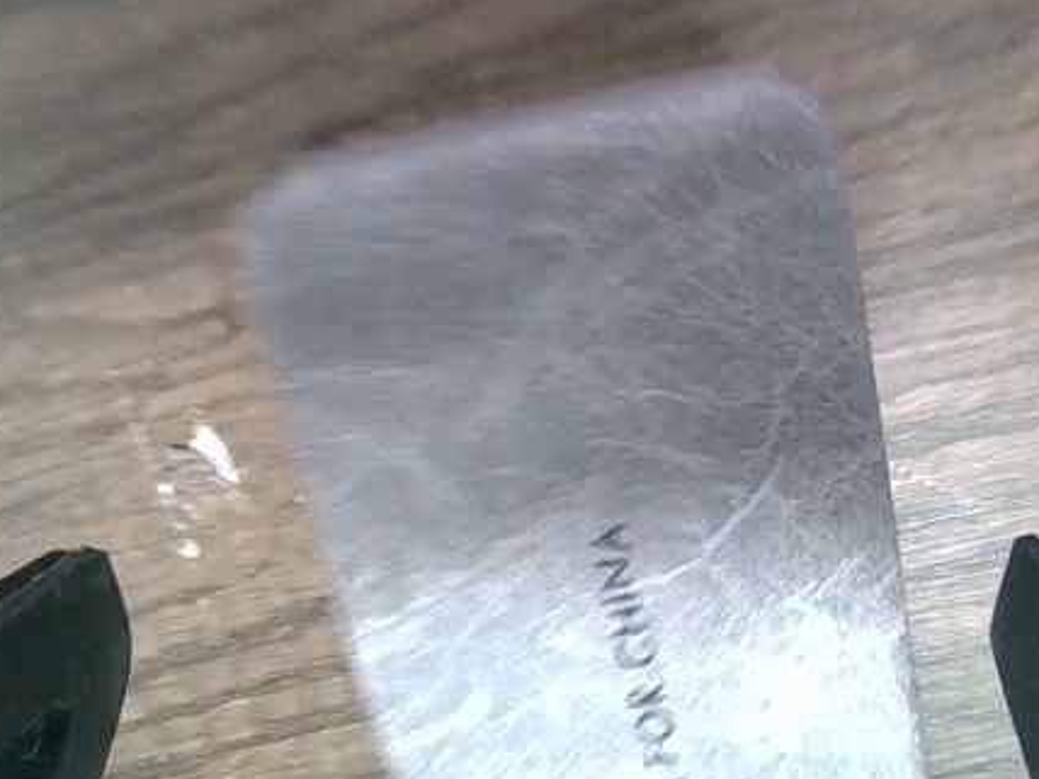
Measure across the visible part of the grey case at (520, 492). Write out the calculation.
Physical span ≈ 6.1 cm
Opposite edges: (323, 522), (880, 440)
Span in the image = √((880 − 323)² + (522 − 440)²) = 563 px
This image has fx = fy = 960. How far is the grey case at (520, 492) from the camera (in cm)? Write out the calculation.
Depth = focal length × physical span / span in the image = 960 × 6.1 / 563 = 10.4 cm
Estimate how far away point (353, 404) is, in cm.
10.2
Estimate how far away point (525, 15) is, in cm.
12.7
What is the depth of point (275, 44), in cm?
13.0
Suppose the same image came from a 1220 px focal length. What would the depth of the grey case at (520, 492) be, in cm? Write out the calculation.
Depth = focal length × physical span / span in the image = 1220 × 6.1 / 563 = 13.2 cm
